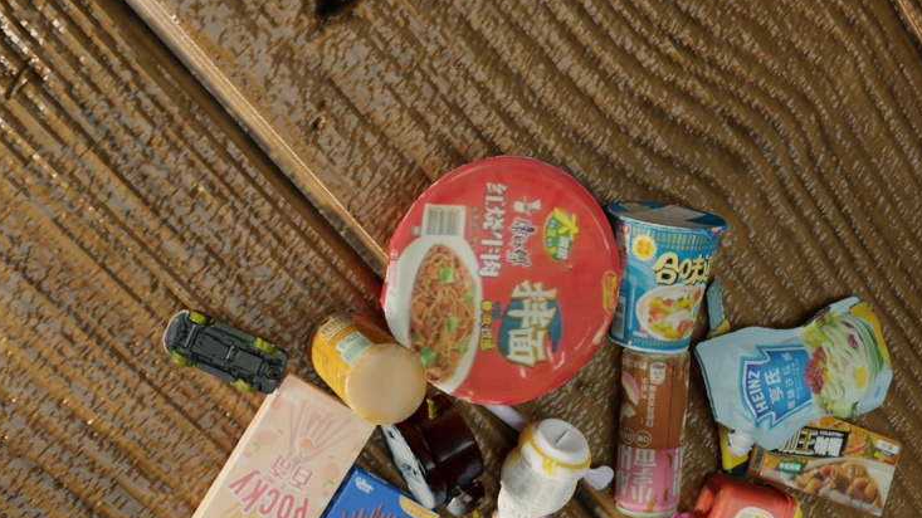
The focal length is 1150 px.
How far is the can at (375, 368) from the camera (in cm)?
84.8
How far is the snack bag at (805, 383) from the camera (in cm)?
103.6
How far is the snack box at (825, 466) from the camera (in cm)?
109.0
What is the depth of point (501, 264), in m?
0.878
